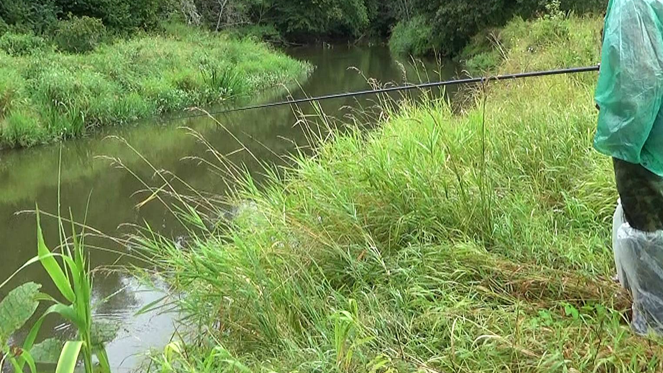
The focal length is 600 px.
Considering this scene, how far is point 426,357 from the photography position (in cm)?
212

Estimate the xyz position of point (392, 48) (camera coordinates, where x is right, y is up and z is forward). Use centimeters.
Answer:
(278, 631, 2729)

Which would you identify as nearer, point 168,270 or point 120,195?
point 168,270

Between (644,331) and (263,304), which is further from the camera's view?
(263,304)

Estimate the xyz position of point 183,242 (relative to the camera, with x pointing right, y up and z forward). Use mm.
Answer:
(-1161, -436, 4833)

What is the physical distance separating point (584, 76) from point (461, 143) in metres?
2.61

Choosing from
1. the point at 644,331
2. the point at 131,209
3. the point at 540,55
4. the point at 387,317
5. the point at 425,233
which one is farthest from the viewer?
the point at 540,55

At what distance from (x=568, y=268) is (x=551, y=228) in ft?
1.34

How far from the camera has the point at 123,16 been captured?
18.7 metres

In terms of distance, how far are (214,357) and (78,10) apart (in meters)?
18.3

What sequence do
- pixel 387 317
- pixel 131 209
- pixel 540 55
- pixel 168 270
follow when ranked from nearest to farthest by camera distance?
pixel 387 317
pixel 168 270
pixel 131 209
pixel 540 55

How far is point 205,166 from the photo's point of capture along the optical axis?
7501 millimetres

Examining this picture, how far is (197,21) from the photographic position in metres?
22.3

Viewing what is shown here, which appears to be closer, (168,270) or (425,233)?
(425,233)

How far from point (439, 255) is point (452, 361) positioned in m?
0.77

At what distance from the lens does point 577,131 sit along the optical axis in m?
3.81

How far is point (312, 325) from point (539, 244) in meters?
1.04

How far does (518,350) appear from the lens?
1945 millimetres

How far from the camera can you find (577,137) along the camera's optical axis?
12.3 feet

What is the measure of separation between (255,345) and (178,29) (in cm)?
1911

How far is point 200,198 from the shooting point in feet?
14.9

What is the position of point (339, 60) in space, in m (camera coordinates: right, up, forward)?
(0.36, 5.12, 24.33)
